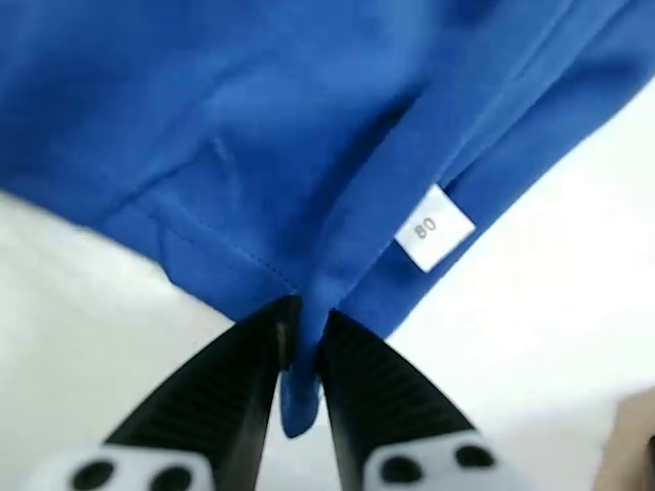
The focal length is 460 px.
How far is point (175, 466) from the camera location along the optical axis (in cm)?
7.4

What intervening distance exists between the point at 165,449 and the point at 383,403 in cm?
4.1

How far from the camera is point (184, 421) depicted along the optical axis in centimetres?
8.6

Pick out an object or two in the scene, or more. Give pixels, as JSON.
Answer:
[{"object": "blue shirt", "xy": [256, 132]}, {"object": "small white label", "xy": [435, 226]}]

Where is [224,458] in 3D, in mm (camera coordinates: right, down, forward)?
(-15, 37, 78)

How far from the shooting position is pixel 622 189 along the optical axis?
4.84 inches

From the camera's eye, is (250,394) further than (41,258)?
No

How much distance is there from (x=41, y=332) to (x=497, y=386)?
145 mm

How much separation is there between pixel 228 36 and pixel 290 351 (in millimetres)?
82

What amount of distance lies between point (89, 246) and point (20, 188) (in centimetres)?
2.3

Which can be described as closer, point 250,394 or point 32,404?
point 250,394

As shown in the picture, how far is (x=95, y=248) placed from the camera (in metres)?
0.135

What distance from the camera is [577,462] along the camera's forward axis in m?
0.164

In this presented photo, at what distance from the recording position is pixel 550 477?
0.549 ft

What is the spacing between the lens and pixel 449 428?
8.4 cm

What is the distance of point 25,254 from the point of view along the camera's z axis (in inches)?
5.34

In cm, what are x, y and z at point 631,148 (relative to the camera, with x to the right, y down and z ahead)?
(8.0, -2.3, 11.9)

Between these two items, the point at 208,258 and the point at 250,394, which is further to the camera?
the point at 208,258
